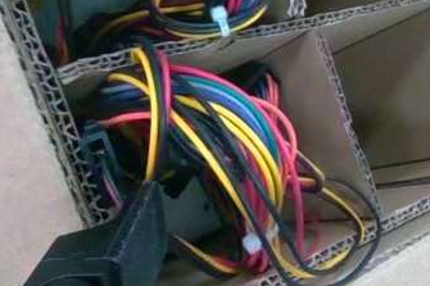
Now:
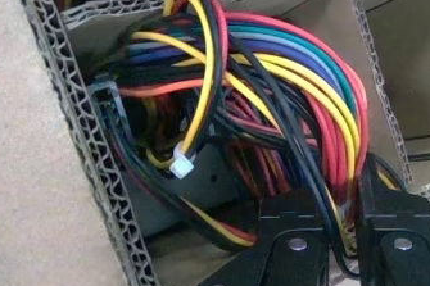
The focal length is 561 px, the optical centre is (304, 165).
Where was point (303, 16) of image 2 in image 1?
[279, 60]
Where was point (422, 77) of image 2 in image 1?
[402, 108]
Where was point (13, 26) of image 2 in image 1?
[15, 89]
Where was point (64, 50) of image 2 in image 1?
[61, 106]
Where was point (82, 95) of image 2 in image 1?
[77, 144]
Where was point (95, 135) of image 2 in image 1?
[88, 179]
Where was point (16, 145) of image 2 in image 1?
[19, 192]
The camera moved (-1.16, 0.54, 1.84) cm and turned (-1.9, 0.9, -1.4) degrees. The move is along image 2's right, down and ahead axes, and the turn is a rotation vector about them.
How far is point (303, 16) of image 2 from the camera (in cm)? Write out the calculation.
In image 1: (279, 60)
Lens distortion: small
With the camera's turn undone = (279, 60) rotated by (1.9, -0.9, 1.4) degrees = (273, 40)
Shift in x = 273 - 303 = -30 px
Pixels from centre = 273 - 304 = -31 px
Depth = (focal length * move right - pixels from centre * move ahead) / shift = (561 * (-1.16) - (-31) * 1.84) / (-30) = (-650.76 - (-57.04)) / (-30) = -593.72 / (-30) = 19.8 cm
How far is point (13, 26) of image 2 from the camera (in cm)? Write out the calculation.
In image 1: (15, 89)
Lens distortion: small
With the camera's turn undone = (15, 89) rotated by (1.9, -0.9, 1.4) degrees = (4, 62)
Shift in y = 62 - 26 = 36 px
Pixels from centre = 62 - 165 = -103 px
Depth = (focal length * move down - pixels from centre * move ahead) / shift = (561 * 0.54 - (-103) * 1.84) / 36 = (302.94 - (-189.52)) / 36 = 492.46 / 36 = 13.7 cm
